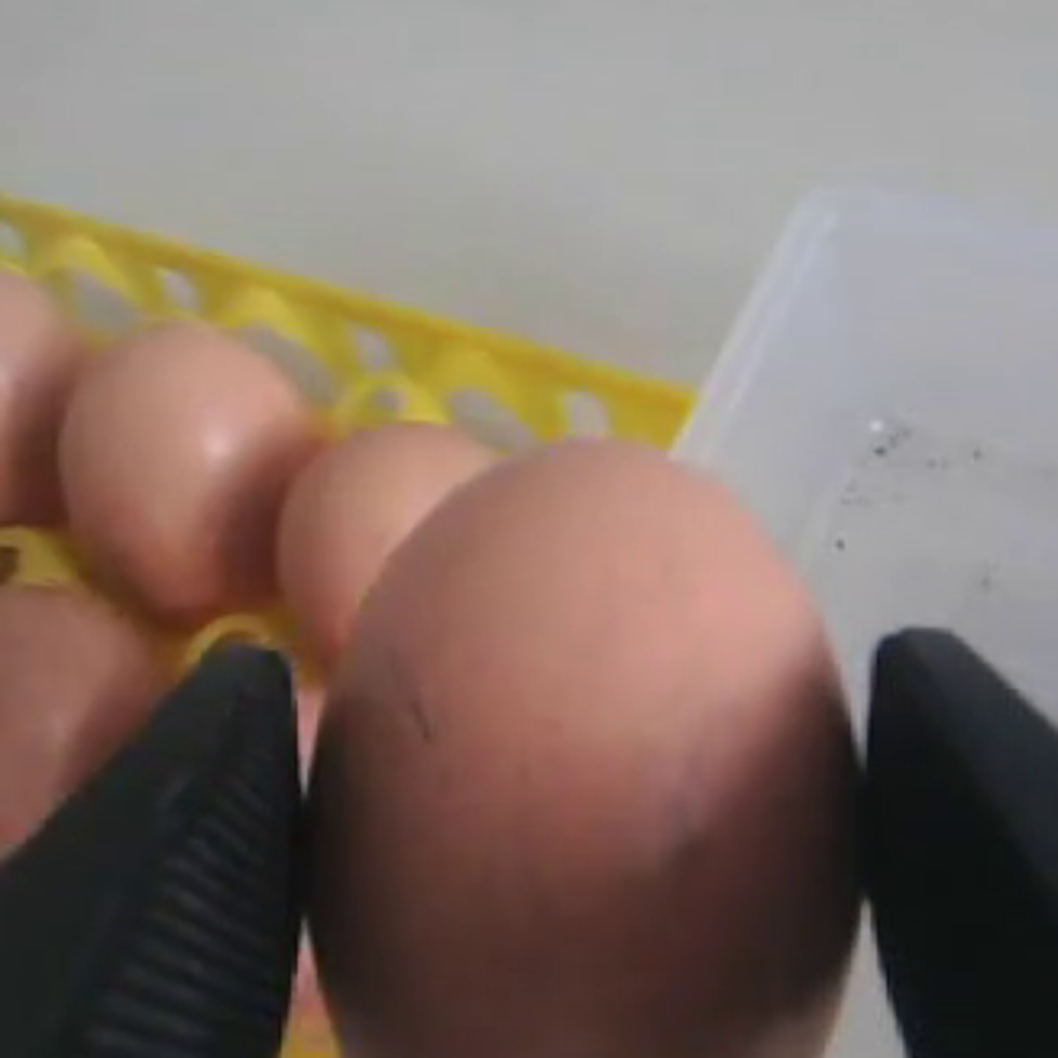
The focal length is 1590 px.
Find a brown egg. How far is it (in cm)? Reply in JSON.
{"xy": [587, 765], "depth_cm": 9.6}
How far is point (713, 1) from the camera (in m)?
0.37
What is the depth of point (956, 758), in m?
0.10
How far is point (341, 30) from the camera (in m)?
0.39
